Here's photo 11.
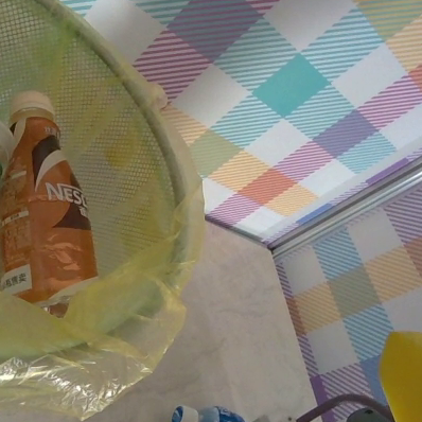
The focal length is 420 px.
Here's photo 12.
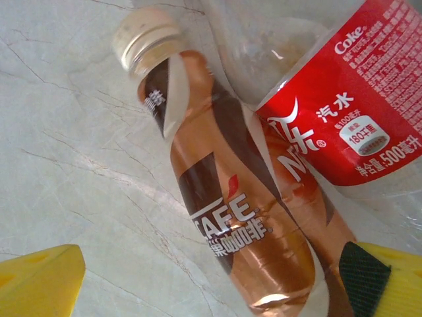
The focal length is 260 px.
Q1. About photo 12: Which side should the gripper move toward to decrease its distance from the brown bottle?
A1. right

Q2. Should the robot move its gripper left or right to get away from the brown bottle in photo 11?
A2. right

